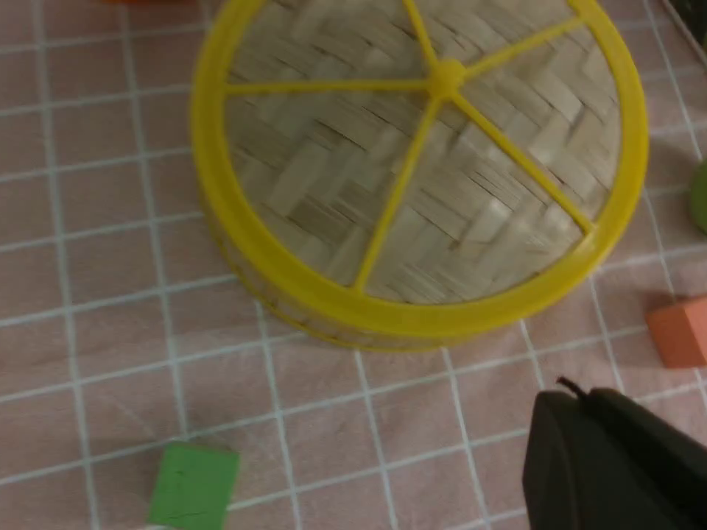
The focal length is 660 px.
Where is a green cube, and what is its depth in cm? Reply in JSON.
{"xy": [197, 468], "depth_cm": 31.9}
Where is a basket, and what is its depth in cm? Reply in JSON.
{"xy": [420, 127], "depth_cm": 29.8}
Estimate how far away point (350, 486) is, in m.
0.357
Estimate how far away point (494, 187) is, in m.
0.298
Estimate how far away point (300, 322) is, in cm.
35.2
